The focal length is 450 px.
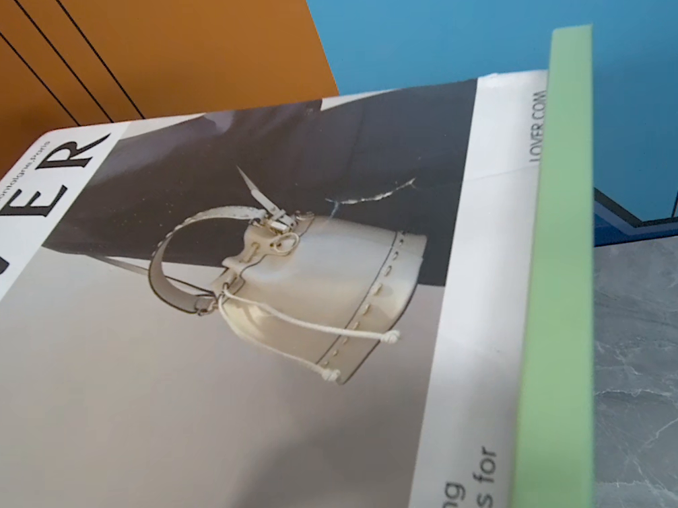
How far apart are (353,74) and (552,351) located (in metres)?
0.380

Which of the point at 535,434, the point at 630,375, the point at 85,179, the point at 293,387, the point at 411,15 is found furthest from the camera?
the point at 630,375

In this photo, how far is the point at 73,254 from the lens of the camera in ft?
0.621

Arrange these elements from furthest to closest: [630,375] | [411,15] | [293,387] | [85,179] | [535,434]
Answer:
[630,375]
[411,15]
[85,179]
[293,387]
[535,434]

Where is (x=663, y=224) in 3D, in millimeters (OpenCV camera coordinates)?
(371, -32, 478)

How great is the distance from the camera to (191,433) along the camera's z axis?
0.386 feet

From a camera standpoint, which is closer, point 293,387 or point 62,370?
point 293,387

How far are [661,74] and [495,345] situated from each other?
402mm

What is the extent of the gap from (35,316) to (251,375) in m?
0.097

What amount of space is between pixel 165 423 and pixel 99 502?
0.021 meters

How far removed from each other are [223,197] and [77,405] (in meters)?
0.079

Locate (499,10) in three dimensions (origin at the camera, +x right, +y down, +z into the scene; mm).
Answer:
(131, -183, 362)

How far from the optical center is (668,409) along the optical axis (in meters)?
0.372

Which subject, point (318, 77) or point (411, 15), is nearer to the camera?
point (411, 15)

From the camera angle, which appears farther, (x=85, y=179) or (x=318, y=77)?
(x=318, y=77)

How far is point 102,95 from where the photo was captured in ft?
1.580

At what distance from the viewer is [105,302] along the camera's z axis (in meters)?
0.164

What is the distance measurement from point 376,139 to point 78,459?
128mm

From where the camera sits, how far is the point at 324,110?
190mm

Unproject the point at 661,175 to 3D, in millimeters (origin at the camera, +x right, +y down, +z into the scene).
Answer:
(337, -77, 440)

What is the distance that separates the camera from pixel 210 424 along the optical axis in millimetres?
117

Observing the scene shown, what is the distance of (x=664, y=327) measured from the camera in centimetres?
41.7

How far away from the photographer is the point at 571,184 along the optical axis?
10.6 cm
